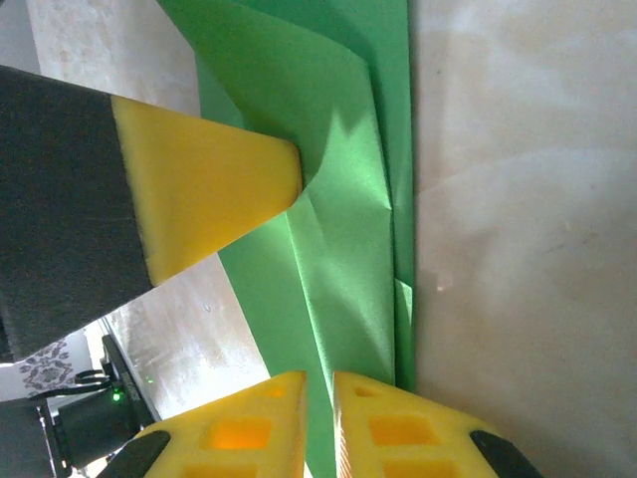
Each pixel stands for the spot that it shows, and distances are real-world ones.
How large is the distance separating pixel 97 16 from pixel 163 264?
23.0 cm

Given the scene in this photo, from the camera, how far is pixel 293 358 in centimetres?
12.8

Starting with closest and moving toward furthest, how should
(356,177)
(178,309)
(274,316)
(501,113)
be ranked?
(501,113) < (356,177) < (274,316) < (178,309)

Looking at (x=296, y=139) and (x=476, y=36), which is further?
(x=296, y=139)

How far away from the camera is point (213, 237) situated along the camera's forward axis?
0.080 m

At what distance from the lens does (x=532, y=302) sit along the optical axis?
0.065 metres

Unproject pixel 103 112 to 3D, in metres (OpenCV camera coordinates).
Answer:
(-0.036, -0.022, 0.064)

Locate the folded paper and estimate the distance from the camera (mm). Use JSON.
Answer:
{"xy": [338, 249], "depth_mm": 95}

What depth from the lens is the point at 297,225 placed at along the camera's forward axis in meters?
0.105

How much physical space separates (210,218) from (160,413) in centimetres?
31.1

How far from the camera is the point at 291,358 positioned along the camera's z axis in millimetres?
129

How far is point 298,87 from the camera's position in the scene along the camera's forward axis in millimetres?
92

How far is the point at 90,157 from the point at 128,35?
0.164m

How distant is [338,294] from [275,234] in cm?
3.1

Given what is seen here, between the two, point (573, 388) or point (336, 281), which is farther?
point (336, 281)

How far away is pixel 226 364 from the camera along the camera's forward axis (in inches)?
7.19

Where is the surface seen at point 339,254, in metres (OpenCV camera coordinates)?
(0.005, 0.003, 0.095)

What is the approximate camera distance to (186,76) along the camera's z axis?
0.149 metres
